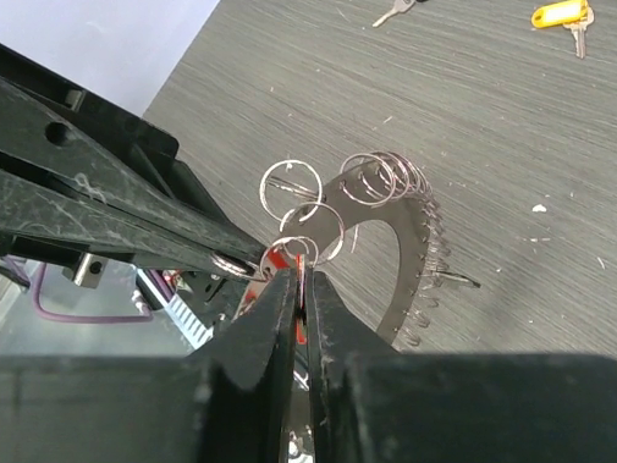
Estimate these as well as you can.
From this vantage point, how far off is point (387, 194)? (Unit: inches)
The depth is 7.6 in.
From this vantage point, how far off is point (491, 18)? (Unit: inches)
The depth is 19.1 in.
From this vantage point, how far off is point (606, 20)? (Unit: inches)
The depth is 16.7 in.
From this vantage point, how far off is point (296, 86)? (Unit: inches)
The depth is 23.7 in.
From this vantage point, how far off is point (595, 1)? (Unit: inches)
The depth is 17.1 in.
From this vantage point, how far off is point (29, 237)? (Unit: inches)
The depth is 7.6 in.
